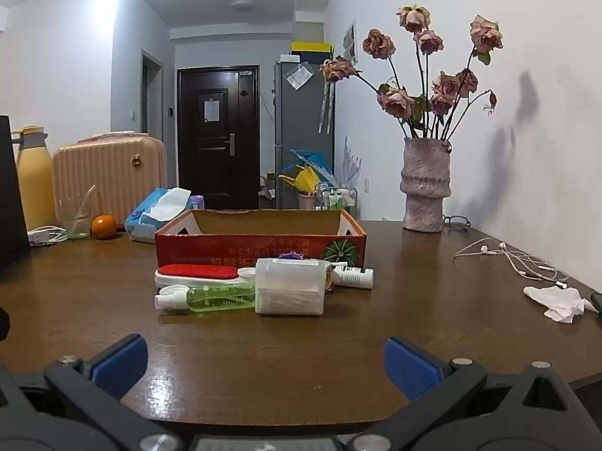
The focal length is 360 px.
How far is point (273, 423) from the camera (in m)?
0.260
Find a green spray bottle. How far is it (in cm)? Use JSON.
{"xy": [212, 297], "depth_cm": 44.9}
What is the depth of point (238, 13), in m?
3.888
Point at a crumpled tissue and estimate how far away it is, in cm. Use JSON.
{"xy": [559, 300], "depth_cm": 42.2}
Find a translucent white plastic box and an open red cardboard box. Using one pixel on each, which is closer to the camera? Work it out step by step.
Translucent white plastic box: pixel (290, 285), depth ~ 43.0 cm
Open red cardboard box: pixel (260, 242), depth ~ 55.4 cm
Comparison: 43.0 < 55.4
Answer: translucent white plastic box
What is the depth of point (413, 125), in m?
0.796
